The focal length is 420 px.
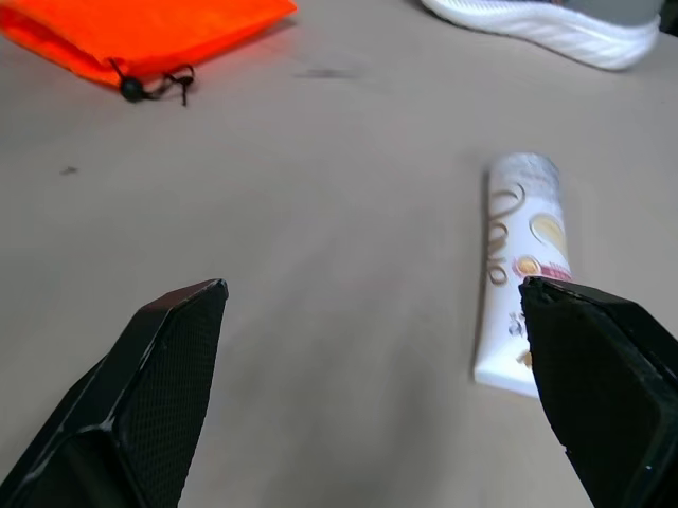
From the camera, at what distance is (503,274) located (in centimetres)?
22.0

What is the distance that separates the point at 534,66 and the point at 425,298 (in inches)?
13.39

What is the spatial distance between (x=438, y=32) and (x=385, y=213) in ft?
0.97

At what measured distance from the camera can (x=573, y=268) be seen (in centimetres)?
25.3

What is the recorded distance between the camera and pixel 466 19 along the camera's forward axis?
0.45 m

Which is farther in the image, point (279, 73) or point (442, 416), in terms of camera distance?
point (279, 73)

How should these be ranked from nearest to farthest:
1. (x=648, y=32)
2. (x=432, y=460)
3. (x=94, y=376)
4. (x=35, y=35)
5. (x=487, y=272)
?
1. (x=94, y=376)
2. (x=432, y=460)
3. (x=487, y=272)
4. (x=35, y=35)
5. (x=648, y=32)

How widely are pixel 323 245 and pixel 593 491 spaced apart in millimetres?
181

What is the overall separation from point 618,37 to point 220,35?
1.291 feet

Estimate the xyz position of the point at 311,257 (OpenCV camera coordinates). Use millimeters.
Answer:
(-12, 2, 231)

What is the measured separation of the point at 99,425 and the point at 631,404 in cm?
7.6

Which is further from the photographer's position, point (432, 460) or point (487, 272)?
point (487, 272)

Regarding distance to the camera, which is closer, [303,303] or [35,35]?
[303,303]

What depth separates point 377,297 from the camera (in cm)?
22.1

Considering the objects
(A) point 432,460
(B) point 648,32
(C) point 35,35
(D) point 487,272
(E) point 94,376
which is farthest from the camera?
(B) point 648,32

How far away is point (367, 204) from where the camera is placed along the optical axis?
26.4 centimetres

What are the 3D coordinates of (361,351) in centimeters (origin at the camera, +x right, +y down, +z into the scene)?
(1.4, 4.7, 20.0)

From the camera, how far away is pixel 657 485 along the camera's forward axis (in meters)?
0.06

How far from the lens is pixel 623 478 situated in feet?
0.21

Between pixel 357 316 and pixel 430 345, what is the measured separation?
3.9cm

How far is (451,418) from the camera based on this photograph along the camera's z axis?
18.5cm

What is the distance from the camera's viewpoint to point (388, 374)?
195 millimetres

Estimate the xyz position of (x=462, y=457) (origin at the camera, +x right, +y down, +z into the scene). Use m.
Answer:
(0.054, 0.086, 0.174)
